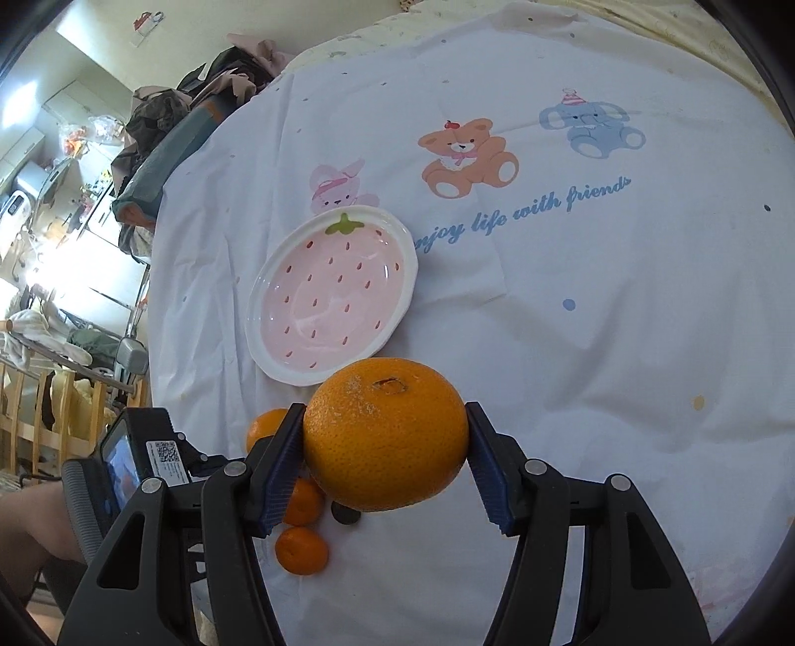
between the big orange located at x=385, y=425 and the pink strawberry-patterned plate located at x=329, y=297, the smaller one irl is the big orange.
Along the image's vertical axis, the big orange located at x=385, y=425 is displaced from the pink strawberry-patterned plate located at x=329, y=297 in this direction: down.
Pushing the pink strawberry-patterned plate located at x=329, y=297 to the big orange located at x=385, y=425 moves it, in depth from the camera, closer
